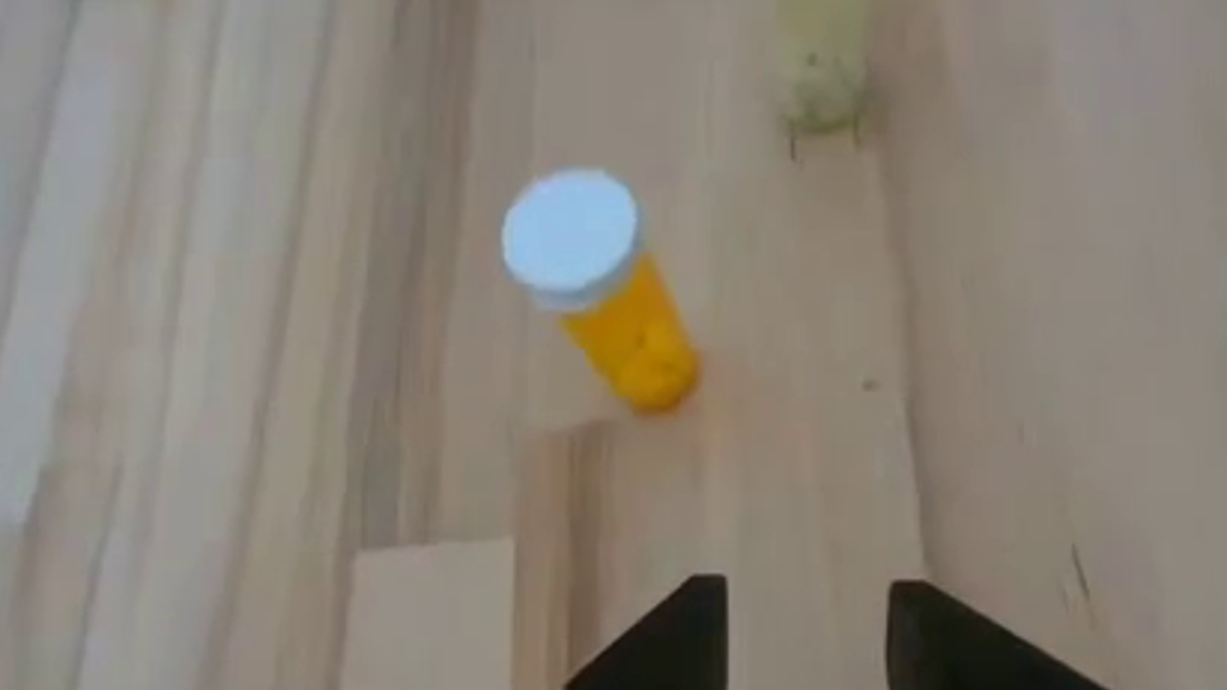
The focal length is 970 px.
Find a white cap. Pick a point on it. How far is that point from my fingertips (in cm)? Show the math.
Where the fingertips would meet: pixel (824, 636), depth ≈ 11.0 cm
White cap: pixel (571, 222), depth ≈ 18.3 cm
Forward = object depth - fingertip depth = 18.3 - 11.0 = 7.3 cm
Right of the fingertips ≈ -4.1 cm
Down from the fingertips ≈ -6.5 cm
Straight-line distance = √(forward² + right² + down²) = √(7.3² + (-4.1)² + (-6.5)²) = 10.6 cm
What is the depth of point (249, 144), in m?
0.29
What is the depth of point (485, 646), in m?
0.22
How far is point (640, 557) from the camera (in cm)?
22.4
